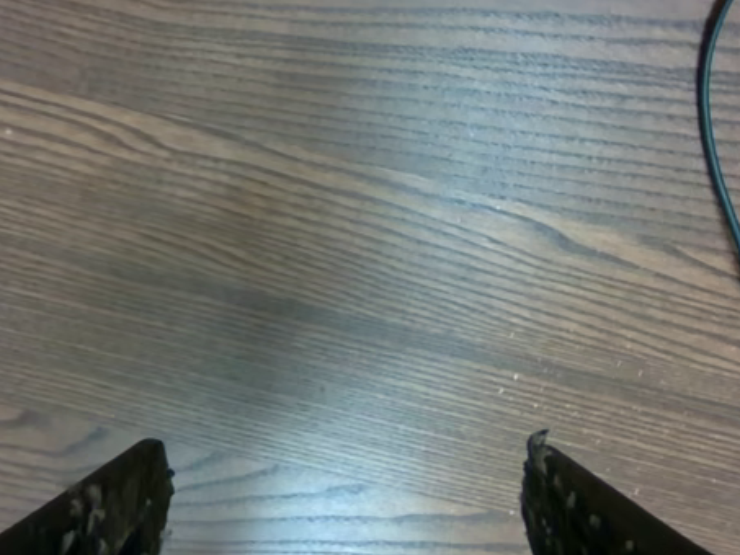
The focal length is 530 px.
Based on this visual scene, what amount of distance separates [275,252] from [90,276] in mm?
92

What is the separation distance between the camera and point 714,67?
0.819 feet

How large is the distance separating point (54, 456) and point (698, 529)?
357mm

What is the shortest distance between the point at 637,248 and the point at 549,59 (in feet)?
0.33

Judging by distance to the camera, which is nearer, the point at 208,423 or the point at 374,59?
the point at 374,59

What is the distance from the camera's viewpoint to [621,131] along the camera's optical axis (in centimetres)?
25.4

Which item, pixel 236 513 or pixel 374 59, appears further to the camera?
pixel 236 513

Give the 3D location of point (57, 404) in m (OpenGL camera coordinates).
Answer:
(-0.163, -0.066, -0.269)

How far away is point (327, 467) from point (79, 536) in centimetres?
23.1

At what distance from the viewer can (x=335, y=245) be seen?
10.18 inches

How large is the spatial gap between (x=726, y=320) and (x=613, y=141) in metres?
0.11

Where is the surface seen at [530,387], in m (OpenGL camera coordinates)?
(0.083, -0.057, -0.279)

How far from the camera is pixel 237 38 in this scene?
23.7 cm

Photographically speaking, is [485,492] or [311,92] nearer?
[311,92]

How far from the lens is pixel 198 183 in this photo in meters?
0.25

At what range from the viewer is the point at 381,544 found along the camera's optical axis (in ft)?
0.97

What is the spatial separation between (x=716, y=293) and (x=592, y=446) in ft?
0.33

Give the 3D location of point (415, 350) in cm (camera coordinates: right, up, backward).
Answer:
(2.3, -3.7, -27.1)

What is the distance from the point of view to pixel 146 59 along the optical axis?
237mm

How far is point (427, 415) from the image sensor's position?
27.9 cm

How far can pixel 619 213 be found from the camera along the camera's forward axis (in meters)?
0.26
